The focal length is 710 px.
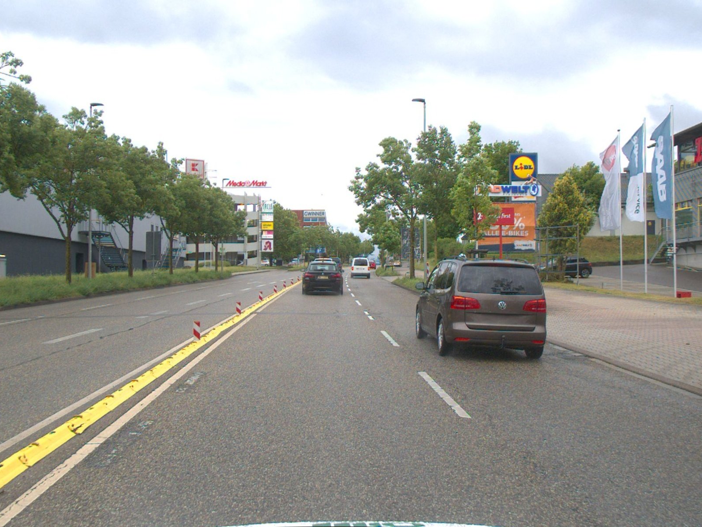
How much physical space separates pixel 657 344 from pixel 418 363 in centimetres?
498

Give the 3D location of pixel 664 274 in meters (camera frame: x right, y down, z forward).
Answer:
(20.40, 0.68, 46.72)

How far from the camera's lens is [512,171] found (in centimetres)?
7306

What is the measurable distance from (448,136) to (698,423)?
29.1m

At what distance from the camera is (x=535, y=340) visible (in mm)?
10822

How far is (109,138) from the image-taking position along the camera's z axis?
38144 mm

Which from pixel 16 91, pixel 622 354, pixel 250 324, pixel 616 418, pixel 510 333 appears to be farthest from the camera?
pixel 16 91

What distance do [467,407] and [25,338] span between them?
1059cm

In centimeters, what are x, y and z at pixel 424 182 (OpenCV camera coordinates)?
(361, -380, 3506)

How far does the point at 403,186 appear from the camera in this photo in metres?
42.8

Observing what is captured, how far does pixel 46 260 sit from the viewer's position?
62941mm

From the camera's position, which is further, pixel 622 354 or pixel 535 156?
pixel 535 156

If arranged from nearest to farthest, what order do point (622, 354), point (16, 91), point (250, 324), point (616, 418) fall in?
point (616, 418)
point (622, 354)
point (250, 324)
point (16, 91)

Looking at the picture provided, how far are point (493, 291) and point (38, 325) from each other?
12.2 m

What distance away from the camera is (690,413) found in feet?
24.3

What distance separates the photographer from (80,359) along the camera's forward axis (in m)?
10.8

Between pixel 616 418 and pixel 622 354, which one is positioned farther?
pixel 622 354

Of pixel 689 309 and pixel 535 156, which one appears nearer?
pixel 689 309

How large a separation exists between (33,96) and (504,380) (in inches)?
965

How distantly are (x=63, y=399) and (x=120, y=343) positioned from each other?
5.38 meters

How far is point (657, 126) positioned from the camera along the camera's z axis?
27980mm

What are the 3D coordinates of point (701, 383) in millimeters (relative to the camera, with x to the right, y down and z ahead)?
(4525, 1474, 9279)

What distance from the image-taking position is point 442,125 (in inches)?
1390
